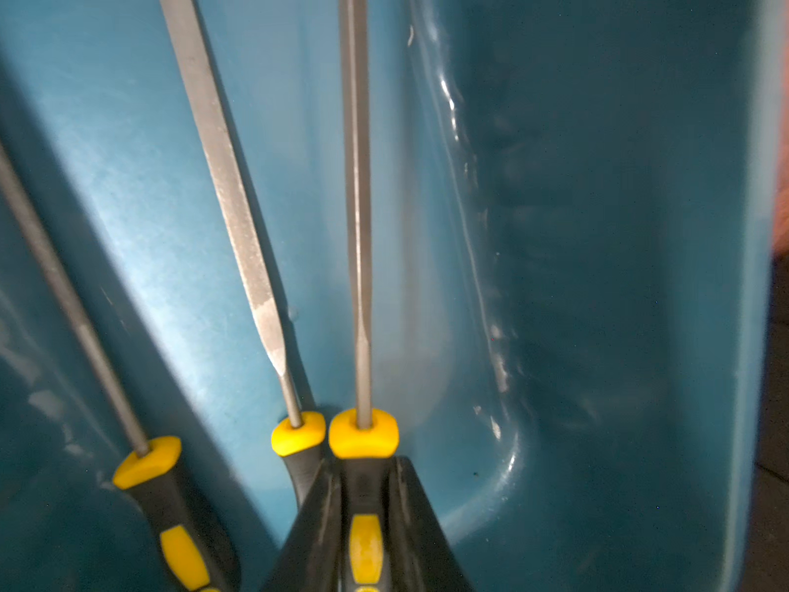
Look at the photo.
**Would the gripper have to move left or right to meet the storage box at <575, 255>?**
Right

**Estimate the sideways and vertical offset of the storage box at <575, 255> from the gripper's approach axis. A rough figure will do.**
Right: 5 cm, then up: 6 cm

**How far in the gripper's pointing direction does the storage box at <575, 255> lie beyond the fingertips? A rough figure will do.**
2 cm

